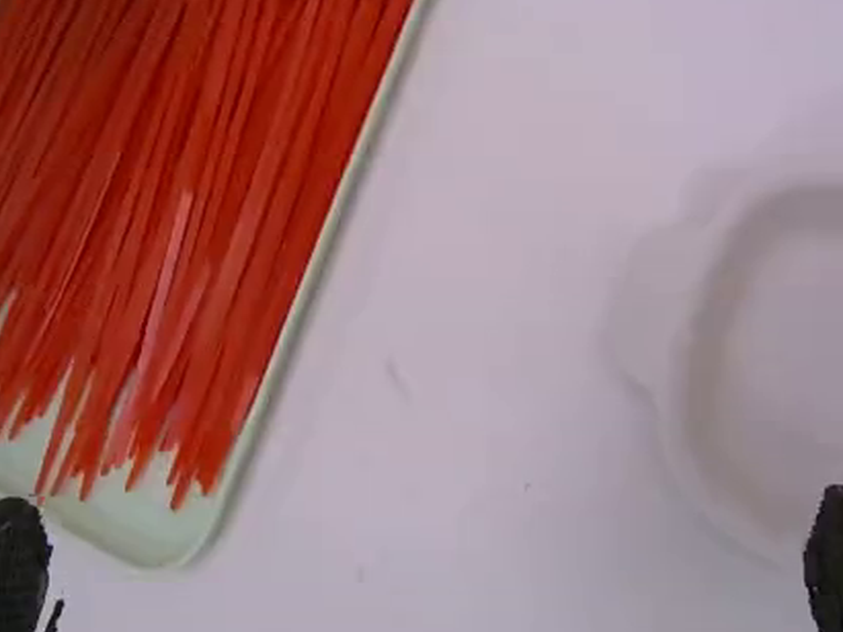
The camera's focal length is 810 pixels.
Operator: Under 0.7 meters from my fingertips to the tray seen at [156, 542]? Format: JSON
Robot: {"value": true}
